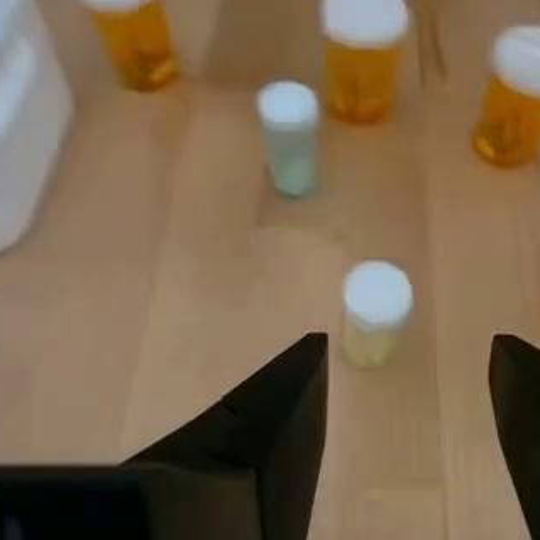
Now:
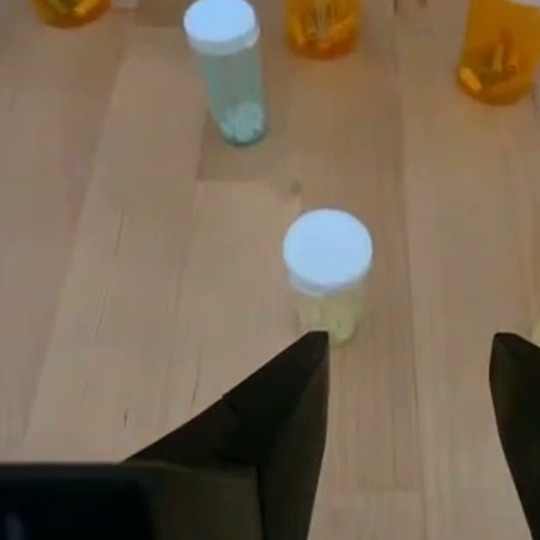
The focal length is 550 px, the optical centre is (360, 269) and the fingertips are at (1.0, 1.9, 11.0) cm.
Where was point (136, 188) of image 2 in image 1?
[206, 233]
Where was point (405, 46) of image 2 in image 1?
[428, 114]
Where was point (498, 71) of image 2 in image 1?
[508, 142]
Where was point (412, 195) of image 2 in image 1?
[434, 242]
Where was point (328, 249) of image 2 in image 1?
[366, 284]
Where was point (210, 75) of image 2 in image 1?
[273, 143]
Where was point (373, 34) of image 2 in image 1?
[402, 104]
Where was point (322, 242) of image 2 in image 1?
[363, 279]
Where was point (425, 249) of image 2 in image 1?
[445, 288]
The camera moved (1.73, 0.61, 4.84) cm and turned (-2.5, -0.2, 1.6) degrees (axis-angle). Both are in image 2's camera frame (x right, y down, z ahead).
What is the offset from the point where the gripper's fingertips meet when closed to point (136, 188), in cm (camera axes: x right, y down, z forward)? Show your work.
In image 1: (206, 233)
Lens distortion: small
Without the rotation = (206, 233) rotated by (2.5, 0.2, -1.6) degrees = (206, 213)
Shift in x = 206 - 136 = 70 px
Pixels from centre = 206 - 360 = -154 px
Depth = (focal length * move right - pixels from centre * move ahead) / shift = (550 * 1.73 - (-154) * 4.84) / 70 = (951.5 - (-745.36)) / 70 = 1696.86 / 70 = 24.2 cm
Right of the camera = (x - centre x) * depth / focal length = (136 - 360) * 24.2 / 550 = -9.9 cm
Down from the camera = (y - centre y) * depth / focal length = (188 - 269) * 24.2 / 550 = -3.6 cm
Offset = (right, down, depth) - fingertips = (-9.9, -3.6, 24.2) - (1.0, 1.9, 11.0) = (-10.9, -5.5, 13.2) cm
Between the fingers? no
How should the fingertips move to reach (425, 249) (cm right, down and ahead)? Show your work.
In image 1: (445, 288)
Lens distortion: small
Without the rotation = (445, 288) rotated by (2.5, 0.2, -1.6) degrees = (447, 262)
Shift in x = 447 - 425 = 22 px
Pixels from centre = 447 - 360 = 87 px
Depth = (focal length * move right - pixels from centre * move ahead) / shift = (550 * 1.73 - 87 * 4.84) / 22 = (951.5 - 421.08) / 22 = 530.42 / 22 = 24.1 cm
Right of the camera = (x - centre x) * depth / focal length = (425 - 360) * 24.1 / 550 = 2.8 cm
Down from the camera = (y - centre y) * depth / focal length = (249 - 269) * 24.1 / 550 = -0.9 cm
Offset = (right, down, depth) - fingertips = (2.8, -0.9, 24.1) - (1.0, 1.9, 11.0) = (1.8, -2.8, 13.1) cm
Between the fingers? no
